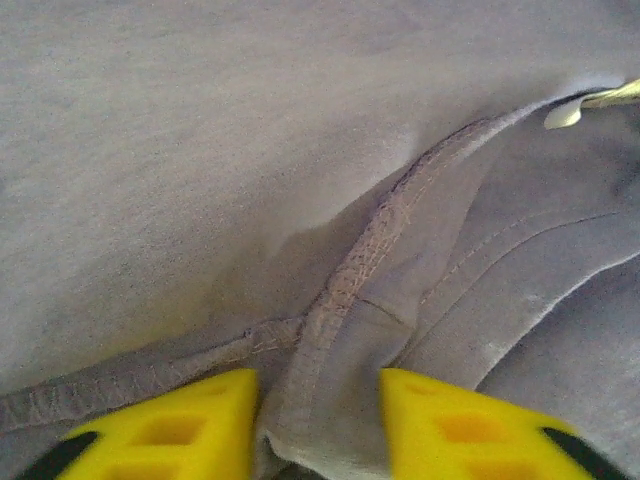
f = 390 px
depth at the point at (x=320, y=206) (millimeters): 103
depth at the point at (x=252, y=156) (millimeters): 100
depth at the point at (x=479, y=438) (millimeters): 71
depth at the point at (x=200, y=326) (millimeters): 96
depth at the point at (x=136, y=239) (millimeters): 93
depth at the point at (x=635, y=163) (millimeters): 124
